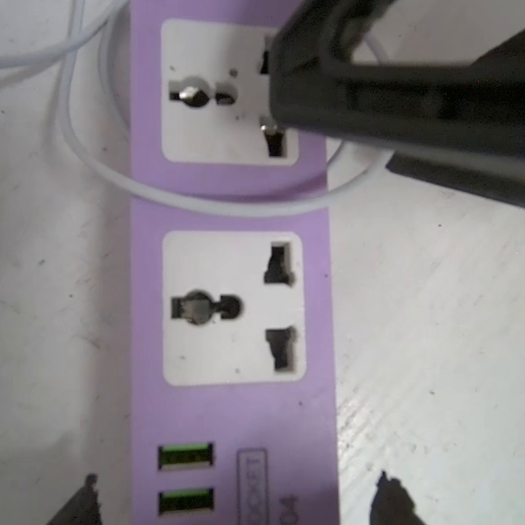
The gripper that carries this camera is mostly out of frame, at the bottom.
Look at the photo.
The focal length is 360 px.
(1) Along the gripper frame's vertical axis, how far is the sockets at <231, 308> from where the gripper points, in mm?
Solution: up: 46
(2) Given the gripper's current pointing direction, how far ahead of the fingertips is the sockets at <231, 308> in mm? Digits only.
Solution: 15
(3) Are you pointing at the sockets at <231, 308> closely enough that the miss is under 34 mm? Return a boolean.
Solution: false
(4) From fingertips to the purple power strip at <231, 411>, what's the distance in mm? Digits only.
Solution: 27
